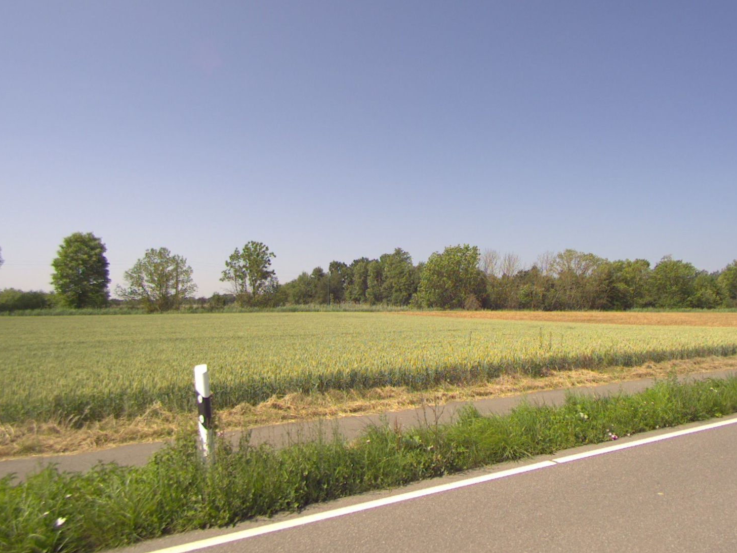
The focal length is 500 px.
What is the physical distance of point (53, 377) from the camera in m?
8.72

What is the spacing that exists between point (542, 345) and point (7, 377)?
41.5 feet

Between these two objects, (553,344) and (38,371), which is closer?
(38,371)

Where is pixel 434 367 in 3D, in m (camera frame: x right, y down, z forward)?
(1.50, 1.98, 11.24)

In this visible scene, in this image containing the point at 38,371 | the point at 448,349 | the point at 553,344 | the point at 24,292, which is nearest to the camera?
the point at 38,371

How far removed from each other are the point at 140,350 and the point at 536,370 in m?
11.0

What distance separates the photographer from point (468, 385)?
396 inches

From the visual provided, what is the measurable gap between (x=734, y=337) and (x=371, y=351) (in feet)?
46.5

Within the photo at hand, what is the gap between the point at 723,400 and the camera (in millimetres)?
7322

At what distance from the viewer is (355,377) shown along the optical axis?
10.2m

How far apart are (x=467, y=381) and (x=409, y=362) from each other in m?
1.41

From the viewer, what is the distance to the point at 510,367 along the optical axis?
1224cm

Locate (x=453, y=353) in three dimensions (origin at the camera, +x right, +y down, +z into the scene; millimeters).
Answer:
(2110, 1849, 12335)

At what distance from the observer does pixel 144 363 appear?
10.8 metres

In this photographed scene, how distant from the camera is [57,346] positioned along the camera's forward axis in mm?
16895

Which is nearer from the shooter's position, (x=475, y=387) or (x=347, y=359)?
(x=475, y=387)

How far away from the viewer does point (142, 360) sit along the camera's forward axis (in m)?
11.5

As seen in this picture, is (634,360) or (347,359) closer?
(347,359)

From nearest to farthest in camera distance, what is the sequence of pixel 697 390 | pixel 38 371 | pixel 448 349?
1. pixel 697 390
2. pixel 38 371
3. pixel 448 349

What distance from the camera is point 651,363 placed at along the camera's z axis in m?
13.9

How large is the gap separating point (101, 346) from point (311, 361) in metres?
9.16

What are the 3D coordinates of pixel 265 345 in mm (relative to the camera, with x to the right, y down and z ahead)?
(-3294, 2120, 15966)

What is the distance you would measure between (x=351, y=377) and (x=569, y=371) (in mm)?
5678
